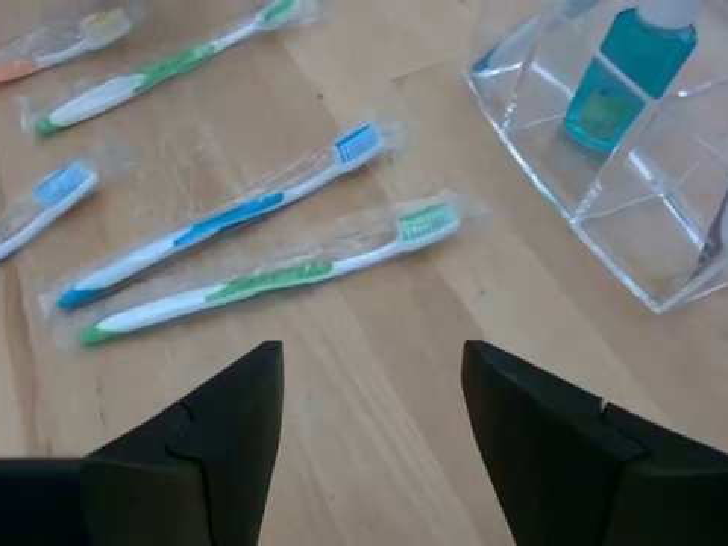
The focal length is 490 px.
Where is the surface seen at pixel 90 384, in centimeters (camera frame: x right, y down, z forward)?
(-11.9, 4.8, 20.3)

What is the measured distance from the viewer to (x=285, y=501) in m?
0.18

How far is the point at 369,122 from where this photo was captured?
26.8 centimetres

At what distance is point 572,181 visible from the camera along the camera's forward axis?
27.2cm

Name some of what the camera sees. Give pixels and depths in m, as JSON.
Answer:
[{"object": "wrapped brushes", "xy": [270, 281], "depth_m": 0.227}]

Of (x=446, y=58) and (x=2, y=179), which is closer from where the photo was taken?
(x=2, y=179)

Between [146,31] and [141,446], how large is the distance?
34.9cm

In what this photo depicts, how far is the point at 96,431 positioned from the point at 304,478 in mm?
88

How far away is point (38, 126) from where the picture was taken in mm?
278

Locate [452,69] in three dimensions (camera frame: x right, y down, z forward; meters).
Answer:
(0.055, -0.129, 0.314)

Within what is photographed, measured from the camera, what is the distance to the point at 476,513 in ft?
0.61

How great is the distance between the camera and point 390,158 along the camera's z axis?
275 millimetres

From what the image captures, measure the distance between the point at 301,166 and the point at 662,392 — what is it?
0.20m

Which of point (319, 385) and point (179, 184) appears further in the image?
point (179, 184)

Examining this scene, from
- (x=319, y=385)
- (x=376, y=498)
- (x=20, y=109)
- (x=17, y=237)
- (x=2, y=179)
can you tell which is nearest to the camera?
(x=376, y=498)

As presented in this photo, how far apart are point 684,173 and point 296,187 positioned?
0.689ft

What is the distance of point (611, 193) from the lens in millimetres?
269

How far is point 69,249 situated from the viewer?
23.6 centimetres
